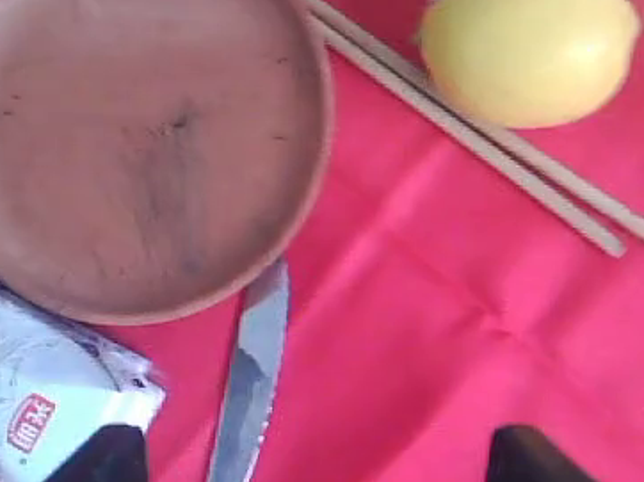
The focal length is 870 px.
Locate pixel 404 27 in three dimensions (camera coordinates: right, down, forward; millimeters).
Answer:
(30, -77, 317)

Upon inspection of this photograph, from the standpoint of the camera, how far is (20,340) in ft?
0.90

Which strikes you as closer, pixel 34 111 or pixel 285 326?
pixel 285 326

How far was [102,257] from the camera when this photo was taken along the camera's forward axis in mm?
313

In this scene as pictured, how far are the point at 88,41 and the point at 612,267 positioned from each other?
0.21 m

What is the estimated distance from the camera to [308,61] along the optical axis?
310 mm

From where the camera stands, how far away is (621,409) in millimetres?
281

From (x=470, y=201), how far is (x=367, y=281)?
0.04 meters

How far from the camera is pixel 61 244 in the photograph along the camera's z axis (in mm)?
316

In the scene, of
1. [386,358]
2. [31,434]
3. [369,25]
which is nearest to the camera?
[31,434]

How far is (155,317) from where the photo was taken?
29.8cm

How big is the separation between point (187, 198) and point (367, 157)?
0.07 meters

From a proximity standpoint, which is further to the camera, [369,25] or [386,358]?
[369,25]

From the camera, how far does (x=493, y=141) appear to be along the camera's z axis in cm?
30.4

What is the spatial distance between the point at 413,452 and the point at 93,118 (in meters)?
0.17

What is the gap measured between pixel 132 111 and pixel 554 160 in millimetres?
152

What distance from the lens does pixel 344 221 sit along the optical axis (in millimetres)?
309

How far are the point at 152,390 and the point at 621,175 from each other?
0.566 feet

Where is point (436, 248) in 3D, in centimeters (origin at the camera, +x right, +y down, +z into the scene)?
(3.9, 0.2, 30.1)

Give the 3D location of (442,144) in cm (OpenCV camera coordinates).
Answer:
(4.2, -3.4, 30.9)

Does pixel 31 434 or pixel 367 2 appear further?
pixel 367 2

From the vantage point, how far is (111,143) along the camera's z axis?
32.2 cm

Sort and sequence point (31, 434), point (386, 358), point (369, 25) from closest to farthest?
point (31, 434), point (386, 358), point (369, 25)
